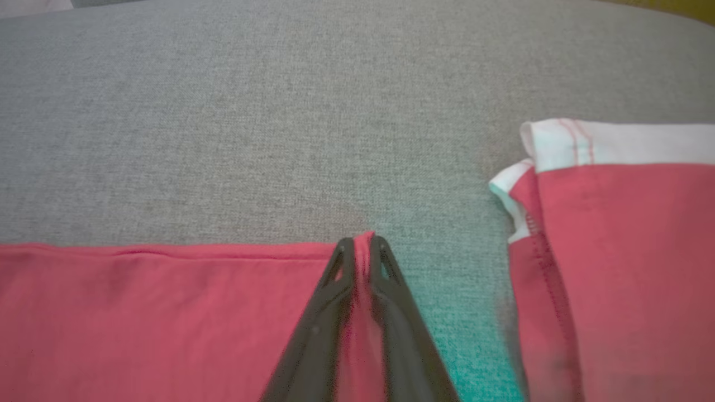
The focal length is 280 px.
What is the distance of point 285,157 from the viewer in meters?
0.118

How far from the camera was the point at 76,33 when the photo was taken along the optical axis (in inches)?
6.16

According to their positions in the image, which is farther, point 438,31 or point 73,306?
point 438,31

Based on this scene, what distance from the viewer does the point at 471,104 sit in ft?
0.419

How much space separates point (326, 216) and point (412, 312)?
0.175 ft

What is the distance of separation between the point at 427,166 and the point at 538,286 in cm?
6.0

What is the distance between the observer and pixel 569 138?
8.6cm

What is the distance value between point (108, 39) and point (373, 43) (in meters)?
0.155

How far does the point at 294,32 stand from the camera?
148 mm

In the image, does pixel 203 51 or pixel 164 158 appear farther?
pixel 203 51

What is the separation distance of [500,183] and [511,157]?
0.025 metres

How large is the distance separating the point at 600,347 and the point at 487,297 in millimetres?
37

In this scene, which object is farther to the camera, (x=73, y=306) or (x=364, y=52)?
(x=364, y=52)

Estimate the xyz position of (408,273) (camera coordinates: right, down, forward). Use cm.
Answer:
(1.9, 1.9, 10.2)

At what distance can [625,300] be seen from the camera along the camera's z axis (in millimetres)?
66

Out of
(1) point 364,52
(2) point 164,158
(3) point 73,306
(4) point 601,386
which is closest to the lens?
(4) point 601,386

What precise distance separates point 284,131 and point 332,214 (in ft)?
0.149

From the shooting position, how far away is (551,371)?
7.9cm

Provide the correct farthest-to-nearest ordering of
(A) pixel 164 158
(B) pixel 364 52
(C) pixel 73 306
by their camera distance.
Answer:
(B) pixel 364 52
(A) pixel 164 158
(C) pixel 73 306

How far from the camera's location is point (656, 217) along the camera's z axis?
72mm

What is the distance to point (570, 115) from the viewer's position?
0.127 m

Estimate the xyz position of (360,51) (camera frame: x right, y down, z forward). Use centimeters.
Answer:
(0.1, -8.9, 14.1)

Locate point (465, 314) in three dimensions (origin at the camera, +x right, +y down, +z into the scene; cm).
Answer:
(3.8, 3.3, 9.9)
